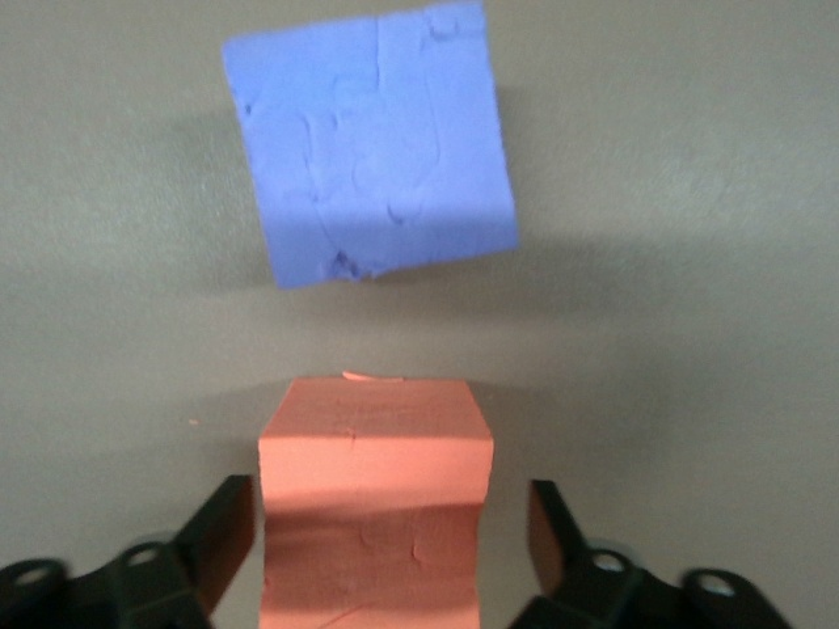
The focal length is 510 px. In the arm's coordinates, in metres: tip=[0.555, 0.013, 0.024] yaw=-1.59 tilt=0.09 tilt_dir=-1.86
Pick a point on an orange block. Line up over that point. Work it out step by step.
Orange block: pixel (374, 465)
Where the gripper would land: (391, 512)
Gap right in the image ≈ -0.005 m
Gap up in the image ≈ 0.028 m
Image right, in the arm's axes = (cos(yaw), sin(yaw)) = (cos(-1.59), sin(-1.59)) = (-0.019, -1.000)
Image up, in the arm's axes = (-sin(yaw), cos(yaw)) = (1.000, -0.019)
Move = gap right × image right + gap up × image up = -0.005 × (-0.019, -1.000) + 0.028 × (1.000, -0.019) = (0.028, 0.004) m
Target = tip + move = (0.555, 0.013) + (0.028, 0.004) = (0.583, 0.017) m
Distance to move = √(0.028² + 0.004²) = 0.028 m
Already lined up (within 0.02 m)? 0.028 ≥ 0.02, so no
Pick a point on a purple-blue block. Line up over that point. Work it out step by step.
Purple-blue block: pixel (371, 130)
Where the gripper would land: (391, 512)
Gap right in the image ≈ -0.002 m
Gap up in the image ≈ 0.111 m
Image right, in the arm's axes = (cos(yaw), sin(yaw)) = (cos(-1.59), sin(-1.59)) = (-0.019, -1.000)
Image up, in the arm's axes = (-sin(yaw), cos(yaw)) = (1.000, -0.019)
Move = gap right × image right + gap up × image up = -0.002 × (-0.019, -1.000) + 0.111 × (1.000, -0.019) = (0.111, 0.000) m
Target = tip + move = (0.555, 0.013) + (0.111, 0.000) = (0.666, 0.013) m
Distance to move = √(0.111² + 0.000²) = 0.111 m
Already lined up (within 0.02 m)? 0.111 ≥ 0.02, so no
